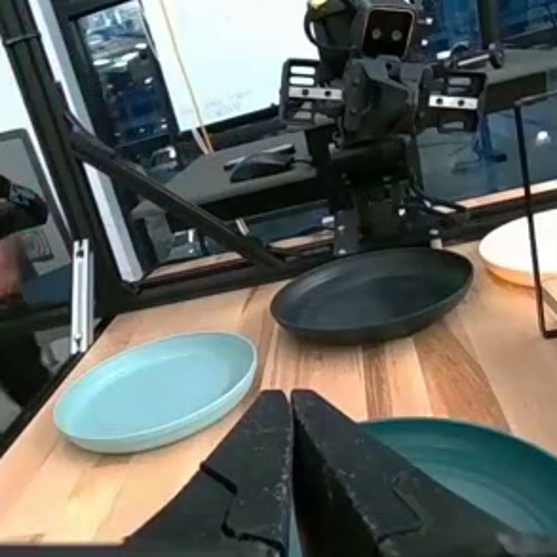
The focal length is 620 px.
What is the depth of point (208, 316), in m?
0.726
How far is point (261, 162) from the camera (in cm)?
113.6
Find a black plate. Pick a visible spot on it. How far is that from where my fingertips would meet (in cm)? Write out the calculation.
Where the fingertips would meet: pixel (294, 415), depth: about 10.9 cm
Black plate: pixel (375, 295), depth: about 63.7 cm
Ahead = object depth - fingertip depth = 63.7 - 10.9 = 52.8 cm
Right of the fingertips: about 13.5 cm
Down from the fingertips: about -3.3 cm
Distance = sqrt(ahead^2 + right^2 + down^2) = sqrt(52.8^2 + 13.5^2 + (-3.3)^2) = 54.6 cm
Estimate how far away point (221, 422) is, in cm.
49.3
